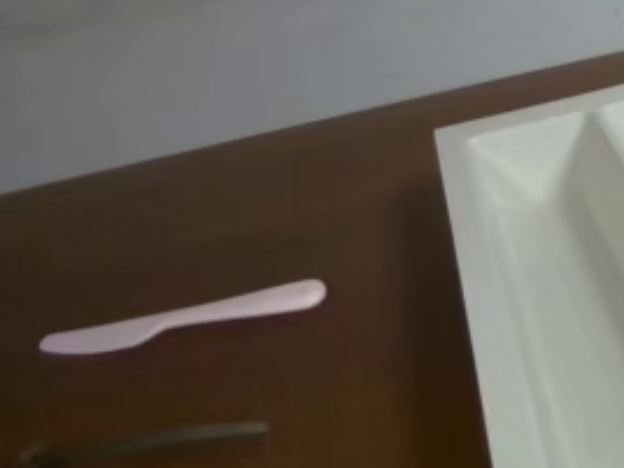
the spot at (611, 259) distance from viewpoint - 14.6 in.
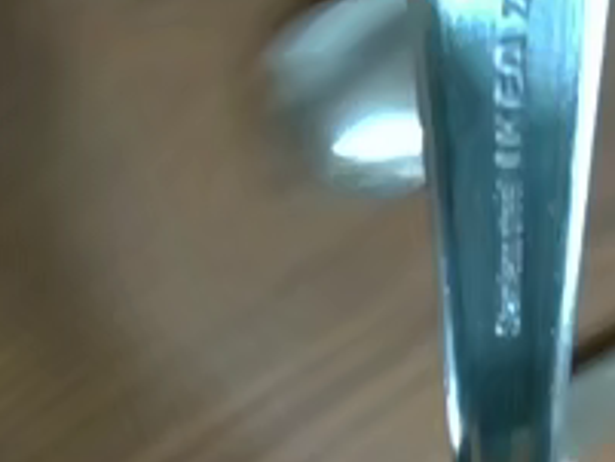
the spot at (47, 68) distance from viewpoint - 9.4 in.
